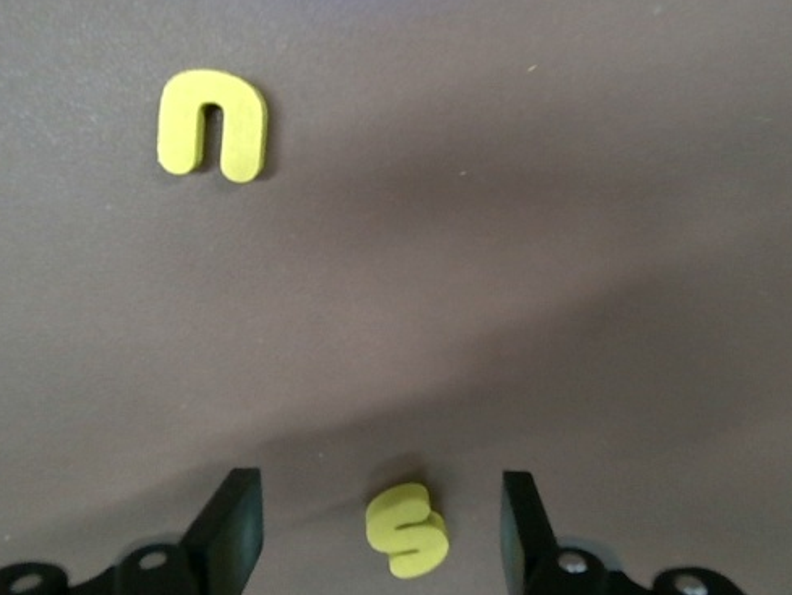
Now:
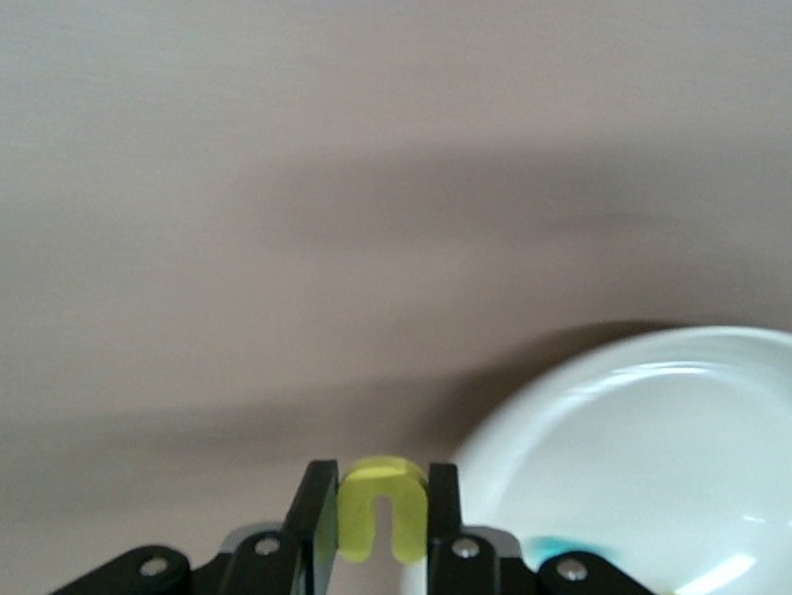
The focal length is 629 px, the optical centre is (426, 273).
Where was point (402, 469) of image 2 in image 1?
moved
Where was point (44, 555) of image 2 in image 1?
[431, 266]
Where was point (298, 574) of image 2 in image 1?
on the gripper
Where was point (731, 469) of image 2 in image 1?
out of view
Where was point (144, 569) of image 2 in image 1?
on the gripper
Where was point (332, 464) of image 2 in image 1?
on the gripper
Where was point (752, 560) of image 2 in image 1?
out of view
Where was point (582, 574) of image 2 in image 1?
on the gripper
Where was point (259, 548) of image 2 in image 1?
on the gripper
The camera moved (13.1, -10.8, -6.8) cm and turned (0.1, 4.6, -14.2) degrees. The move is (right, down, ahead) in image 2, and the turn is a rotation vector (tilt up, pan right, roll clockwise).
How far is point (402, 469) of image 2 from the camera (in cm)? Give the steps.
Same point in image 1: it moved, so can't triangulate
Depth by eye ≈ 15.2 cm
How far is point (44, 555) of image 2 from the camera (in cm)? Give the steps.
Same point in image 1: (431, 266)
Lens distortion: small
Without the rotation = (431, 266) rotated by (-0.1, -4.6, 14.2) degrees = (382, 262)
Parallax in x = 382 − 44 = 338 px
Pixels from centre = 382 − 426 = -44 px
Depth = (focal length × move right − pixels from centre × move ahead) / parallax = (629 × 13.1 − (-44) × (-6.8)) / 338 = (8239.9 − 299.2) / 338 = 7940.7 / 338 = 23.5 cm
